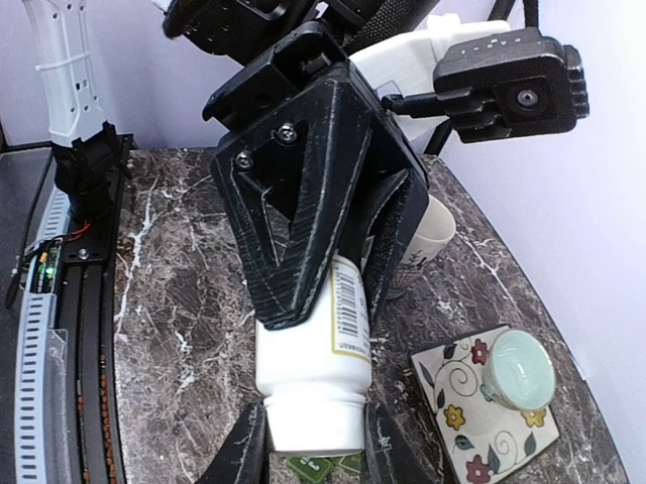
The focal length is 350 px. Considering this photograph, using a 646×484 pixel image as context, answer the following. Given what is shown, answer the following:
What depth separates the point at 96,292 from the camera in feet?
1.222

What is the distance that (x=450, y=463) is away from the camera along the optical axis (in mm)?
324

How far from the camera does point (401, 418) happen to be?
36.7 centimetres

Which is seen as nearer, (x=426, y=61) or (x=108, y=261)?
(x=426, y=61)

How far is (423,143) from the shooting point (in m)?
0.831

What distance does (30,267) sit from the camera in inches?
14.11

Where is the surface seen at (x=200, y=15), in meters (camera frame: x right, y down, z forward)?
(-0.068, -0.137, 0.170)

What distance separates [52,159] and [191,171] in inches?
10.77

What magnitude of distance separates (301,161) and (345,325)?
0.063 metres

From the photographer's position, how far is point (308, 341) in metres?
0.087

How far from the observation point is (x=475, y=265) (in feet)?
1.907

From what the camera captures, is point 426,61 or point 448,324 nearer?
point 426,61

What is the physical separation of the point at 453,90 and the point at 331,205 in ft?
0.198

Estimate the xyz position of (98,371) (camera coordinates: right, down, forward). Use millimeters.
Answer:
(-238, 143, 314)

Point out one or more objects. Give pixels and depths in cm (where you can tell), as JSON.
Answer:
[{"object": "pale green bowl", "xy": [519, 371], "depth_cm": 39.9}, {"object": "square floral plate", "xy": [460, 413], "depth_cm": 37.6}, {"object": "patterned mug", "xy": [429, 236]}, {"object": "white pill bottle", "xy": [303, 363], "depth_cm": 8.4}]

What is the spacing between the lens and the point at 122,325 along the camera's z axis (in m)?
0.358

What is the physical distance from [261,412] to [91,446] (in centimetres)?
31.7

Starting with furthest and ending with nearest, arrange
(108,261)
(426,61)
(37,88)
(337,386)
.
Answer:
(37,88), (108,261), (426,61), (337,386)
